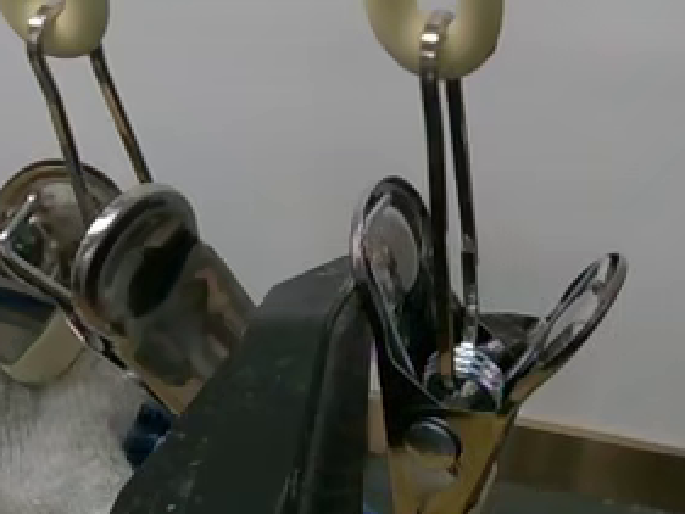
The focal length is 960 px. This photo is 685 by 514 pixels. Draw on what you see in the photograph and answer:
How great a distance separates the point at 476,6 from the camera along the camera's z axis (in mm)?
117

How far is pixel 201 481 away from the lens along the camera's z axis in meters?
0.071

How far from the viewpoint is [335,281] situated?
9.6cm

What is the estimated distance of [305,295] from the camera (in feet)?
0.302

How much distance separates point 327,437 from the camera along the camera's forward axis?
7.7 centimetres

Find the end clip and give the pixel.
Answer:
[449,412]
